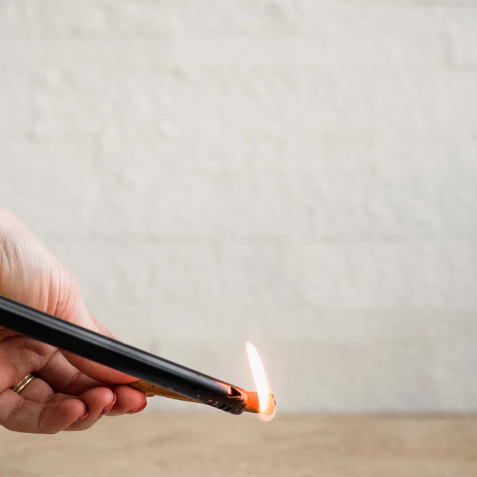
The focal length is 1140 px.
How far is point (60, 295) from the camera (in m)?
0.63
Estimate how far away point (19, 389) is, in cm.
63.0
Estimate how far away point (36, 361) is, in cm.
64.1
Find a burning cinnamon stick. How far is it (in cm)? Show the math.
Location: (174, 397)
Edge pixels: (128, 385), (274, 406)
Span in the image = √((274 − 128)² + (406 − 385)²) = 148 px
True span ≈ 7.3 cm
Distance from the camera = focal length × true span ÷ span in the image = 1140 × 7.3 ÷ 148 = 56.2 cm
